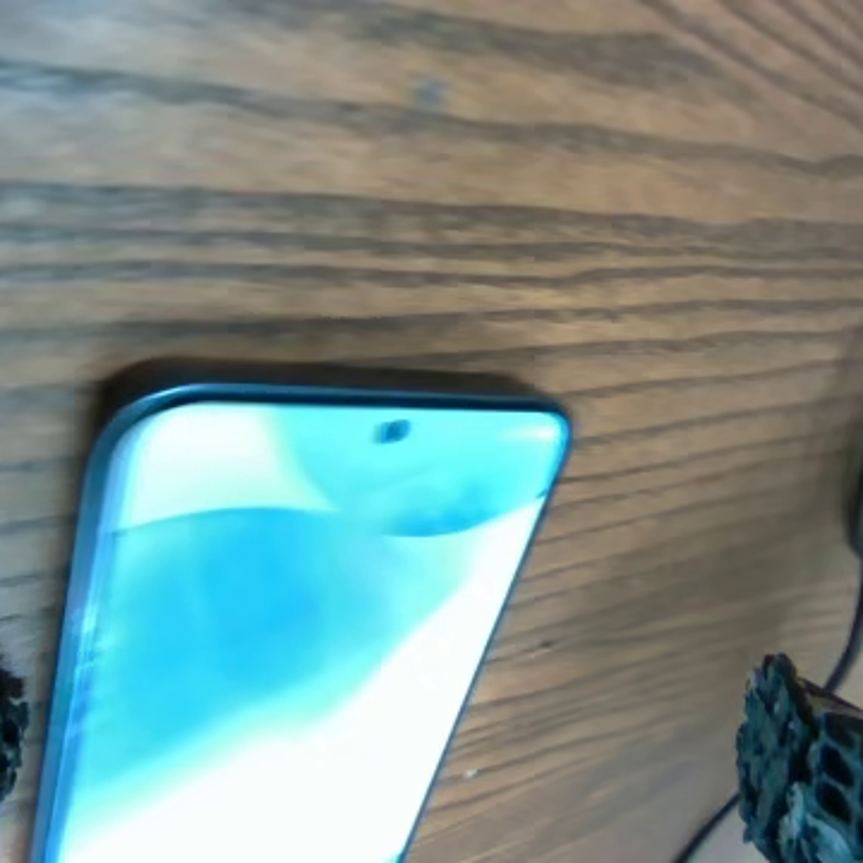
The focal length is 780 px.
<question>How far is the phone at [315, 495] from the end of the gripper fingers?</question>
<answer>About 2.8 centimeters.</answer>
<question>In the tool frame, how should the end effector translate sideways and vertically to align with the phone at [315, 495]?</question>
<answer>Left: 0.8 centimeters, then up: 2.0 centimeters.</answer>
